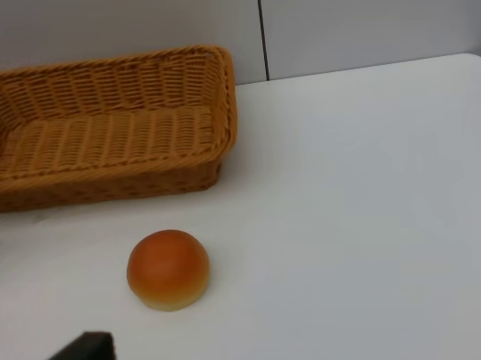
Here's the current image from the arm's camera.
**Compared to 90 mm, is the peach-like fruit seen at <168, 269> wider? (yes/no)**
no

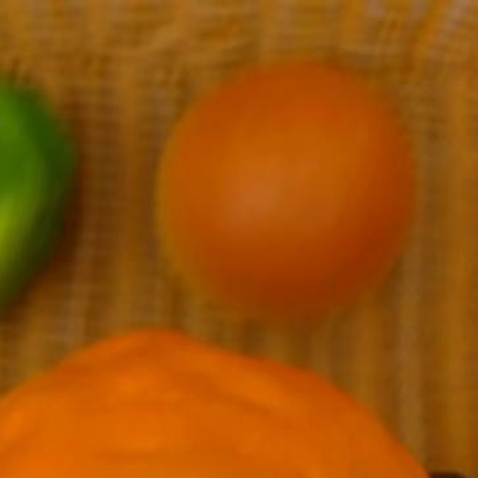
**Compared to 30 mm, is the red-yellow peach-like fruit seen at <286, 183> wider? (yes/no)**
yes

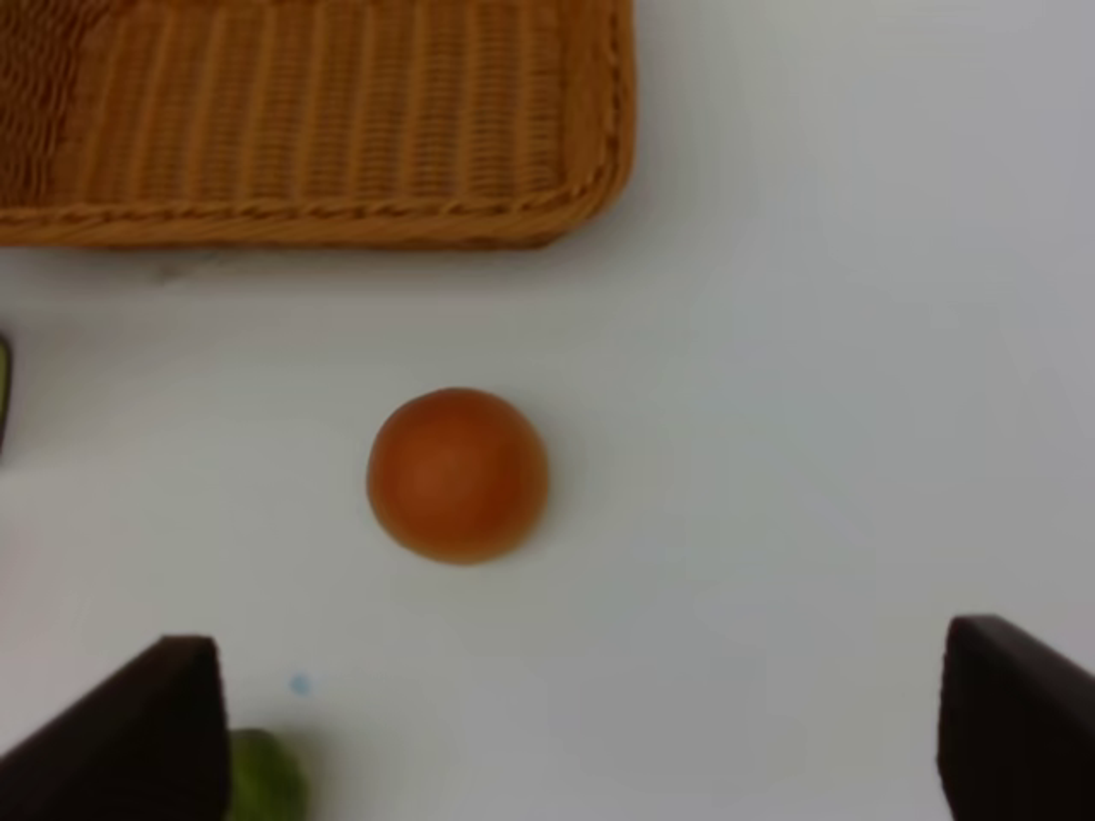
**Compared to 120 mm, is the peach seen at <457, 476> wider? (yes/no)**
no

